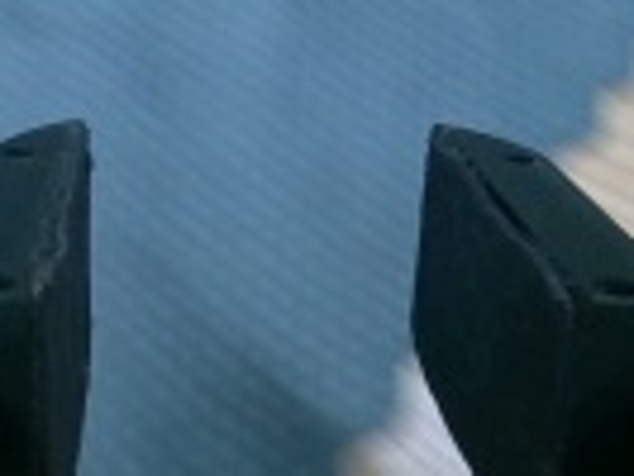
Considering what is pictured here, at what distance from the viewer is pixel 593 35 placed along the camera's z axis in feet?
0.539

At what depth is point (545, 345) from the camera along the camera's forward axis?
0.252ft

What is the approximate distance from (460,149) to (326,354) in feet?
0.146

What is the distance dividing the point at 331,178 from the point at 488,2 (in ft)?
0.142

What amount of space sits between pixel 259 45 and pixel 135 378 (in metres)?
0.057

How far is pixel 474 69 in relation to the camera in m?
0.159

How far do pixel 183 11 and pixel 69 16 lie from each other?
0.018m

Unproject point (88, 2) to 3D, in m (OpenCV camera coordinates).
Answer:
(-0.036, -0.037, 0.159)

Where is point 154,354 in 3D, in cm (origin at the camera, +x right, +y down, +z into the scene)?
(-2.1, 1.5, 12.9)

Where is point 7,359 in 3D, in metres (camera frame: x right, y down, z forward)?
(-0.021, 0.008, 0.069)

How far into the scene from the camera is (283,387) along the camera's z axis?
12.9cm

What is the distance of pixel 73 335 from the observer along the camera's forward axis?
0.270 feet

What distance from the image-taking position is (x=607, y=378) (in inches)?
2.93

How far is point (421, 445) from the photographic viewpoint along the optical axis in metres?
0.127

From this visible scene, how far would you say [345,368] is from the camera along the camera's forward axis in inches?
5.15

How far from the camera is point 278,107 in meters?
0.151
